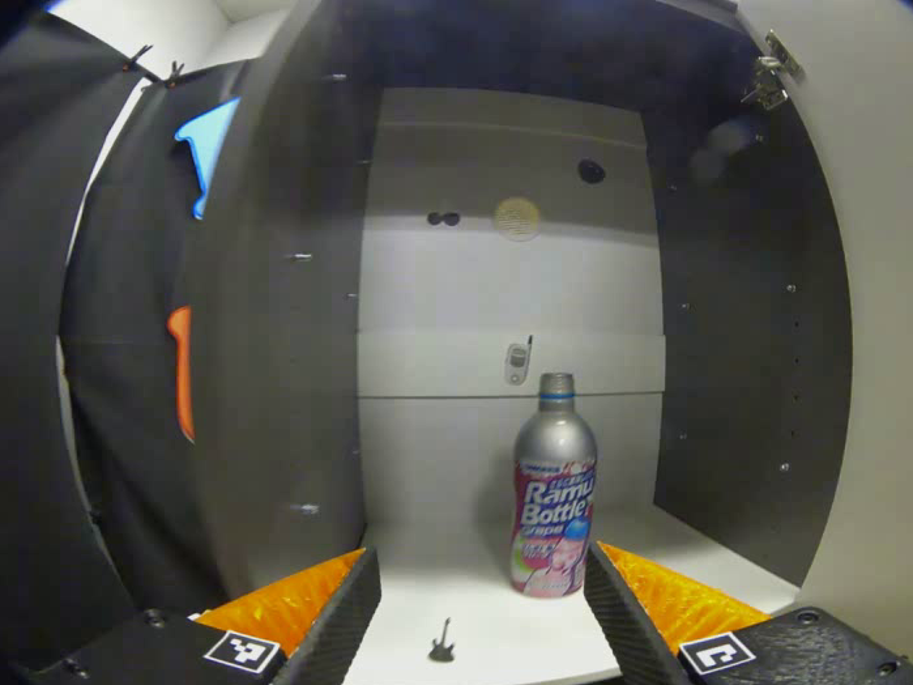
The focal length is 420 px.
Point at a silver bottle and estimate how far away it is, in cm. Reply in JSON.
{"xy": [555, 496], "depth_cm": 25.7}
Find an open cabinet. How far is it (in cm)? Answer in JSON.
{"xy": [499, 633], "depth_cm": 22.0}
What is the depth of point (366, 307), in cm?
39.1
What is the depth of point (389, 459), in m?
0.393
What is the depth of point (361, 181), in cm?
35.6
